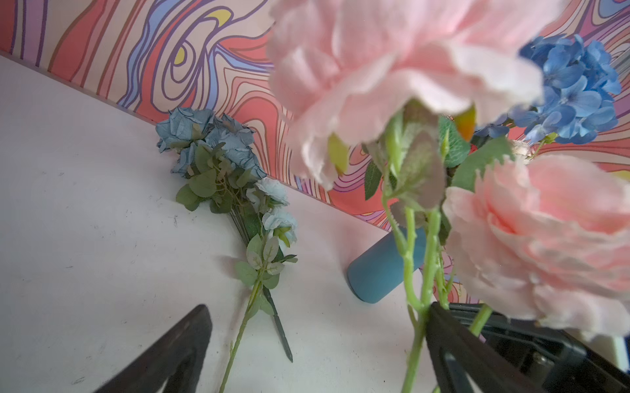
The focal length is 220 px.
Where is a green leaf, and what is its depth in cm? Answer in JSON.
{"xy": [246, 273], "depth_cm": 31.0}
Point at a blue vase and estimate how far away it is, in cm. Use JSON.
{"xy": [375, 272], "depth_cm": 46.0}
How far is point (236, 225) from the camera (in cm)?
37.3
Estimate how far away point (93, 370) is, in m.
0.20
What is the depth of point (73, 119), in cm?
34.1
